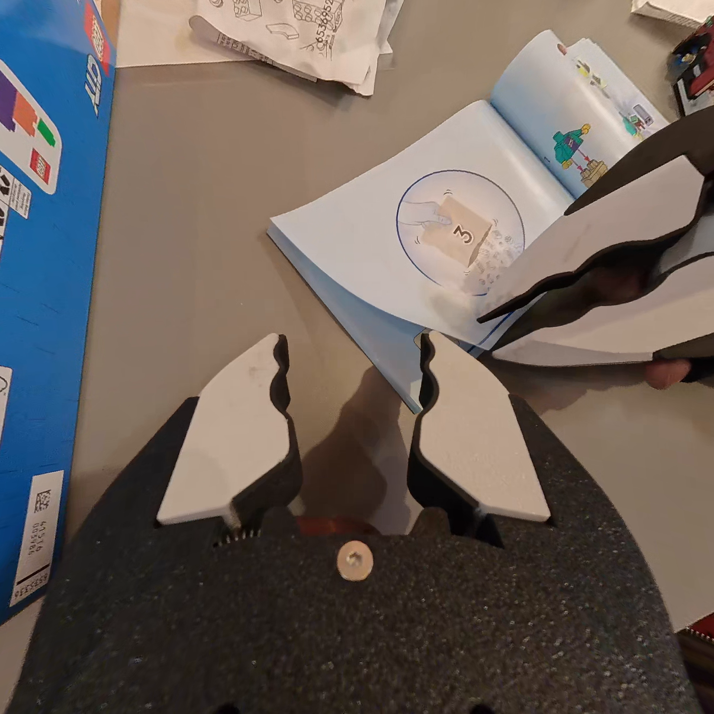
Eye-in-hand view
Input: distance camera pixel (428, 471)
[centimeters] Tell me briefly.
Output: The estimated depth of pixel (428, 471) from the camera is 6.9 centimeters.
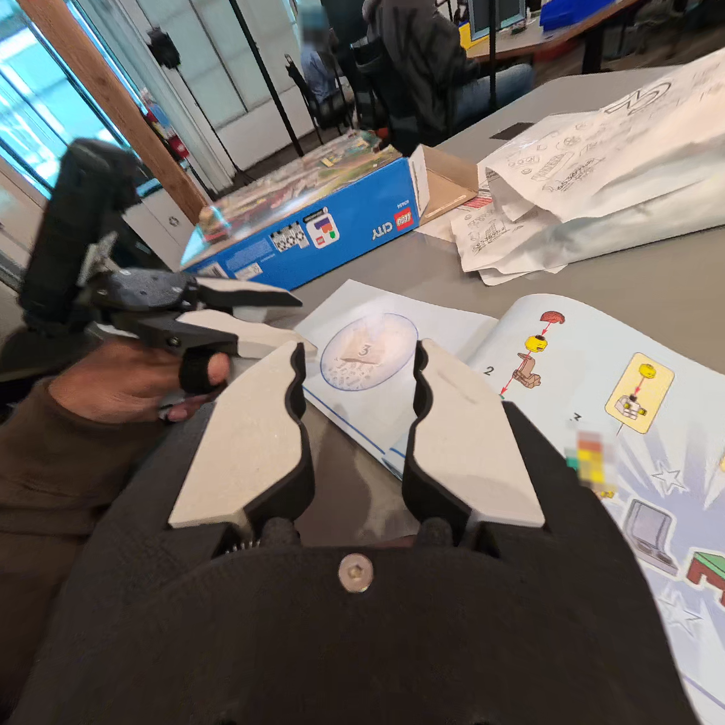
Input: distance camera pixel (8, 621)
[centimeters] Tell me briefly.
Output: The estimated depth of pixel (8, 621) from the camera is 22.3 centimeters.
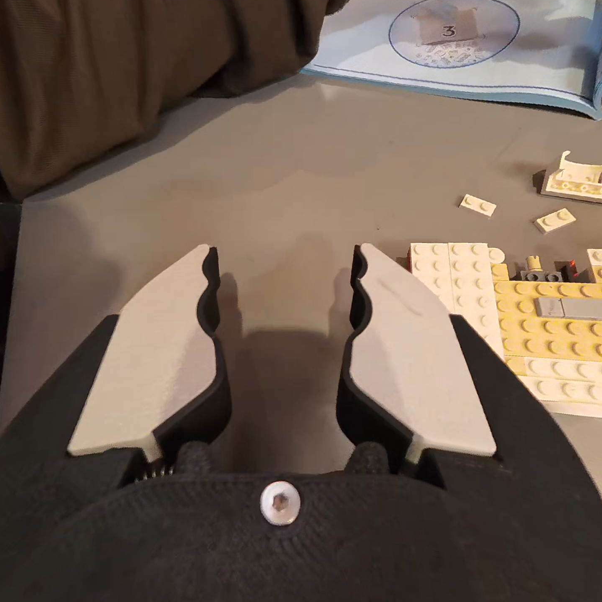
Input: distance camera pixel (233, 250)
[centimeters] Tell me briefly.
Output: The estimated depth of pixel (233, 250) from the camera is 19.4 centimeters.
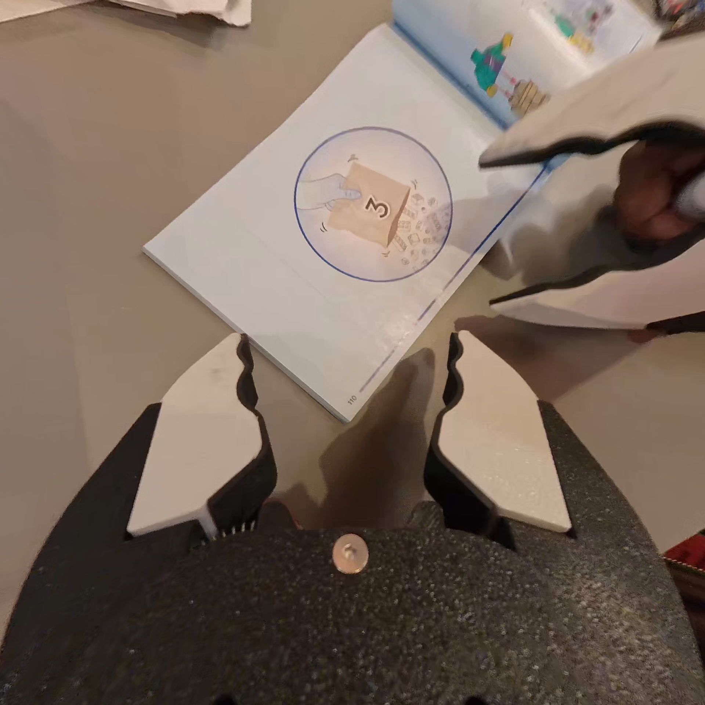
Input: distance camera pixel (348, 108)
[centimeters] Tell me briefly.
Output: The estimated depth of pixel (348, 108) from the camera is 16.4 centimeters.
